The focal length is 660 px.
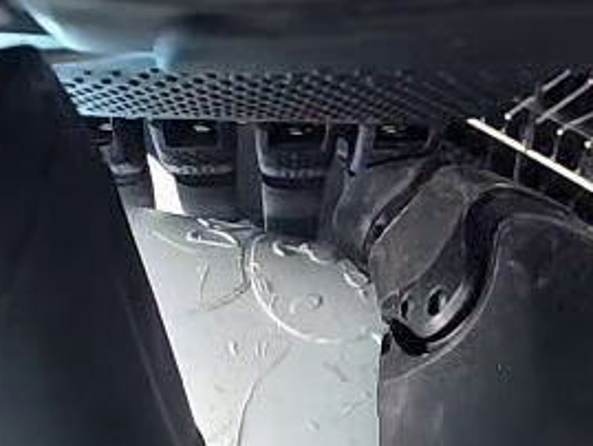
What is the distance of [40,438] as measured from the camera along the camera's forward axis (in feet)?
0.195

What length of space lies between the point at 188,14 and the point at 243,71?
0.038 feet

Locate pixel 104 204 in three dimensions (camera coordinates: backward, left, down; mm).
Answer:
(-70, 20, -2)

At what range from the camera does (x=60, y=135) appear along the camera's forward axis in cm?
6.4

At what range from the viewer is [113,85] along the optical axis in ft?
0.257

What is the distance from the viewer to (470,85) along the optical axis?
75mm

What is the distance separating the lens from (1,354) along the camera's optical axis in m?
0.055

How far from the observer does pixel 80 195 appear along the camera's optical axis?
65mm

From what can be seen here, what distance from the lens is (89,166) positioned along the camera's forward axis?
0.068 m

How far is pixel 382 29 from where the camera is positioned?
0.061 meters

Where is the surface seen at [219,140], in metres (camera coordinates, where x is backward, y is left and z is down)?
(-0.121, 0.014, -0.015)

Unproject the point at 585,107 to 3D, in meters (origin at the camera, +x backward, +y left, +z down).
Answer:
(-0.489, -0.207, -0.083)

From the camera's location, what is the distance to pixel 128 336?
70mm

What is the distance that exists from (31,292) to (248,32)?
0.098ft
